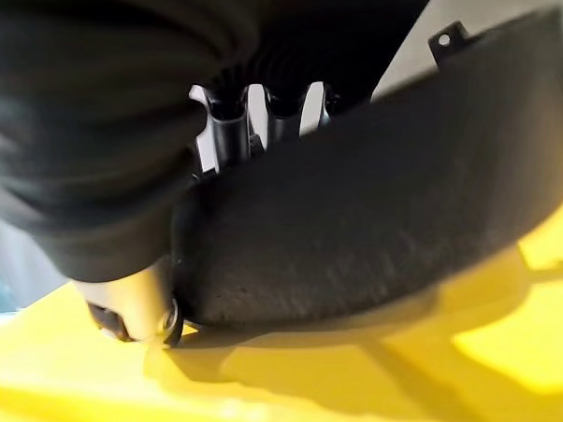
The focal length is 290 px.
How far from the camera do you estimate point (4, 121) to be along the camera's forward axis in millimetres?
49

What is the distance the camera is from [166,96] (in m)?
0.060

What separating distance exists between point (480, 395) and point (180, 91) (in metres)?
0.148

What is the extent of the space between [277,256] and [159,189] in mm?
74

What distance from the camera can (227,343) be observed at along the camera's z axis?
13.2 cm

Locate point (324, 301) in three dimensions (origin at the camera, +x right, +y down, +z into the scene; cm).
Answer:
(1.9, 4.0, 13.1)

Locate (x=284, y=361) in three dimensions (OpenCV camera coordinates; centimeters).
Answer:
(0.1, 7.0, 13.5)

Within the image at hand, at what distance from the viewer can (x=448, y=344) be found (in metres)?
0.129

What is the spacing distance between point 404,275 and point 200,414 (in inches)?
4.05

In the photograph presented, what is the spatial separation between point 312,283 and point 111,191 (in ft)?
0.308

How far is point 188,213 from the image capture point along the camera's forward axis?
0.441 ft

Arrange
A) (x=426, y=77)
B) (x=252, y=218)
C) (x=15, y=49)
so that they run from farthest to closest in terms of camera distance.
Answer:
(x=252, y=218) > (x=426, y=77) > (x=15, y=49)

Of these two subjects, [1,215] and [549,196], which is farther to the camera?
[549,196]

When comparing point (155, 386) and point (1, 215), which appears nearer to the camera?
point (1, 215)

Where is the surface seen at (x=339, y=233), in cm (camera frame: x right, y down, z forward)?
(2.5, 1.0, 13.3)

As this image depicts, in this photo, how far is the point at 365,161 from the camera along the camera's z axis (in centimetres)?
11.2

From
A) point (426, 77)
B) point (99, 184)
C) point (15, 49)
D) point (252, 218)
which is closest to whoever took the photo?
point (15, 49)

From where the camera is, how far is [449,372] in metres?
0.121

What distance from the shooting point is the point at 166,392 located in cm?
12.2

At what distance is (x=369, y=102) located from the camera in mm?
101

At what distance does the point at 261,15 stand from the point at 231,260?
0.102 meters

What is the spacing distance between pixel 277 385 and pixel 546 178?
0.445ft

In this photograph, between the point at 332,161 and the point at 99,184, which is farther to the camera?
the point at 332,161
